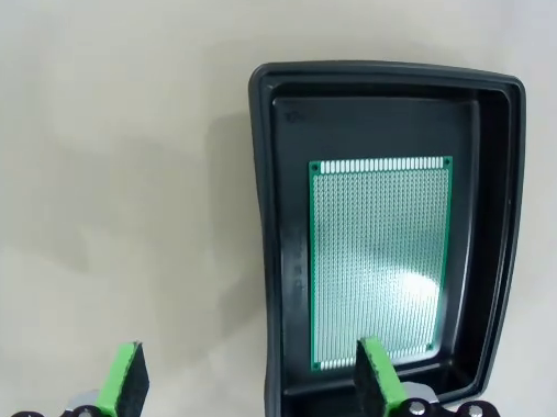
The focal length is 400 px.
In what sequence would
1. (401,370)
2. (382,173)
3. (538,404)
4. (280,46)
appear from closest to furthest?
(280,46) < (382,173) < (401,370) < (538,404)

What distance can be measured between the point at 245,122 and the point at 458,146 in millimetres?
115

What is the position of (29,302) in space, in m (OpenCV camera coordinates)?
(-0.139, 0.052, 0.187)

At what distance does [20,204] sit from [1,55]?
0.079 meters

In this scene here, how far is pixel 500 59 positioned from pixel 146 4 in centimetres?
19.1

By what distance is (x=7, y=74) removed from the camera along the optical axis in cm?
15.8

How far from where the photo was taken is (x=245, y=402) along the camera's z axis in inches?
8.68

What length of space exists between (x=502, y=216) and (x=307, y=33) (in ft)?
0.446

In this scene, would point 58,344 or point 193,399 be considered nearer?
point 58,344

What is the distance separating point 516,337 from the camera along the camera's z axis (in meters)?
0.242

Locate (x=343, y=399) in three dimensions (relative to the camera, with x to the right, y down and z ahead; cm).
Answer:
(3.9, 11.1, 21.0)

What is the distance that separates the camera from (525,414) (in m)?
0.270

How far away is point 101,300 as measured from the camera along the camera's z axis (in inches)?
7.59

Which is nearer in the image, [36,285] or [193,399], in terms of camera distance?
[36,285]

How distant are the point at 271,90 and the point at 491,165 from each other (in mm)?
124

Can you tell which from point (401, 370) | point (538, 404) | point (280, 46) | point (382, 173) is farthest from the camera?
point (538, 404)

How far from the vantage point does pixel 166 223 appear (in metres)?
0.188

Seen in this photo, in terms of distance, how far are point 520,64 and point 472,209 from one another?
0.306 feet

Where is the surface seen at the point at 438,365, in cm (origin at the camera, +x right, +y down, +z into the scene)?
(10.5, 10.0, 22.8)

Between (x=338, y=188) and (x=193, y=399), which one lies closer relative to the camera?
(x=338, y=188)

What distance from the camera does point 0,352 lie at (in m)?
0.191

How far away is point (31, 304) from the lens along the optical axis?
0.615ft

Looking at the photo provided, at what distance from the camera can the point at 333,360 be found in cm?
21.9
